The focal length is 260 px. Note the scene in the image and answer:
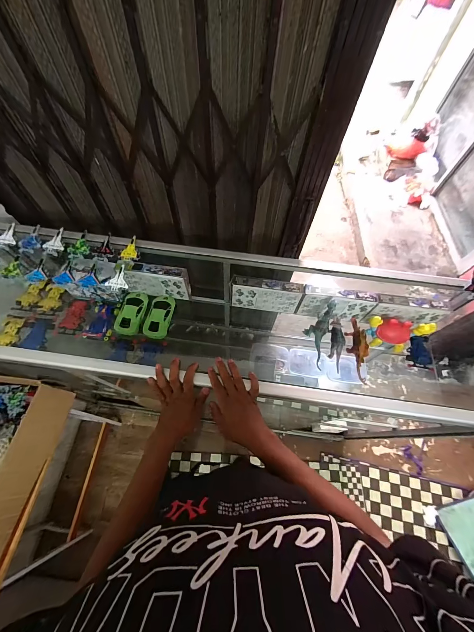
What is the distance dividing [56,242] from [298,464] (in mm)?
823

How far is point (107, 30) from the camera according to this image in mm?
566

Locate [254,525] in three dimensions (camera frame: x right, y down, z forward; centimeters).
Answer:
(1.8, 21.4, 26.1)

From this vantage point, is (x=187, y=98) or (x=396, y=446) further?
(x=396, y=446)

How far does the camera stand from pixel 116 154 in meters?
0.745

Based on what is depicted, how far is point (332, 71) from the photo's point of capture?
52.5cm

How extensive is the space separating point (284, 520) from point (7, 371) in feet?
3.673

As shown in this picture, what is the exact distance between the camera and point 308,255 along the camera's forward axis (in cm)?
242.2

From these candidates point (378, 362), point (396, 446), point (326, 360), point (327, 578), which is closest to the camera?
point (327, 578)

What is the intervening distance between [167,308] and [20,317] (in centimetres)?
49.9

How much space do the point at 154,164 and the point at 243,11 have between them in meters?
0.374

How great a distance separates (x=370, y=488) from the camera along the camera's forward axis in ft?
4.697

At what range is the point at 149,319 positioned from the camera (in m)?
0.868

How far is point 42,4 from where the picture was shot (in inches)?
21.54

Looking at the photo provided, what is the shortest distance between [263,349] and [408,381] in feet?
3.846

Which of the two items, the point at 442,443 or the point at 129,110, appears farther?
the point at 442,443

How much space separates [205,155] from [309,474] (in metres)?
0.786

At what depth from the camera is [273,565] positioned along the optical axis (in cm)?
21.5

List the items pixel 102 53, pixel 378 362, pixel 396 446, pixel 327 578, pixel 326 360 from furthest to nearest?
pixel 378 362 → pixel 396 446 → pixel 326 360 → pixel 102 53 → pixel 327 578

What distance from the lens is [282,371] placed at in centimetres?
128.6

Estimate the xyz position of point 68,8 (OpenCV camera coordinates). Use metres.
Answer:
(-0.329, -0.599, 0.497)

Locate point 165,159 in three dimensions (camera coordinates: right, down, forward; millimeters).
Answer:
(-201, -439, 716)

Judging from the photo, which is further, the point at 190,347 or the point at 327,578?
the point at 190,347
